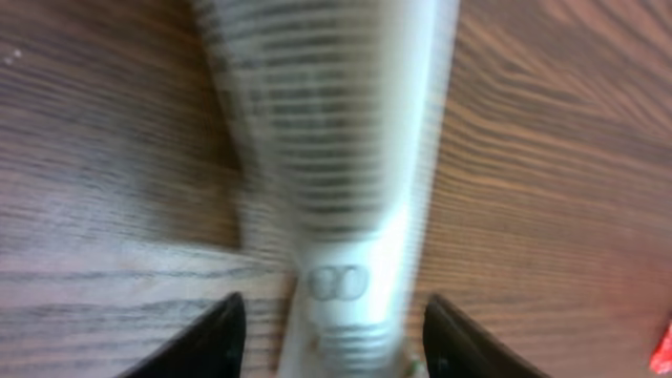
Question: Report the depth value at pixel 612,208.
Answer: Approx. 6.4 inches.

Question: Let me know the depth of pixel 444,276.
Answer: Approx. 5.7 inches.

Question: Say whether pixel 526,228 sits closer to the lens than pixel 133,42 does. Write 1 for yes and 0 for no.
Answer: 0

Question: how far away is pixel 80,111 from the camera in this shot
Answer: Approx. 3.2 inches.

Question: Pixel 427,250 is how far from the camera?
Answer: Approx. 5.3 inches.

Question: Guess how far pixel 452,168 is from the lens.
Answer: Approx. 4.8 inches.

